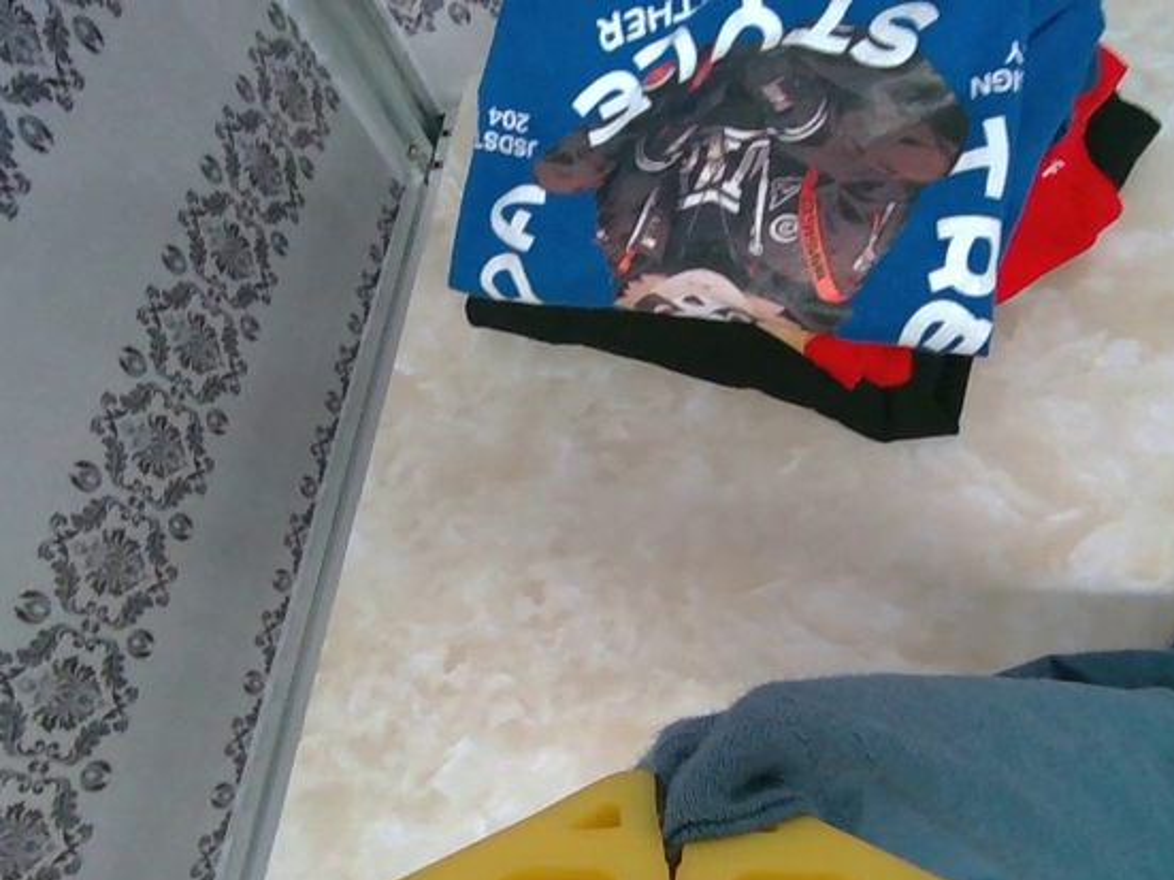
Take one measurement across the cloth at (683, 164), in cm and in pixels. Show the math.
Real size ≈ 23.2 cm
Edges: (473, 156), (1033, 178)
Size in the image = sqrt((1033 - 473)^2 + (178 - 156)^2) = 560 px
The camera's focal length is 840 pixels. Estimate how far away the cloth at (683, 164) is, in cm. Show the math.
Distance from the camera = focal length * real size / size in the image = 840 * 23.2 / 560 = 34.8 cm
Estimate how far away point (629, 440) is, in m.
0.420
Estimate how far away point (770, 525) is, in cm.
38.3
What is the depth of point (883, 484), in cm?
37.8
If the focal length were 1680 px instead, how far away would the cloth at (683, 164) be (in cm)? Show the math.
Distance from the camera = focal length * real size / size in the image = 1680 * 23.2 / 560 = 69.6 cm
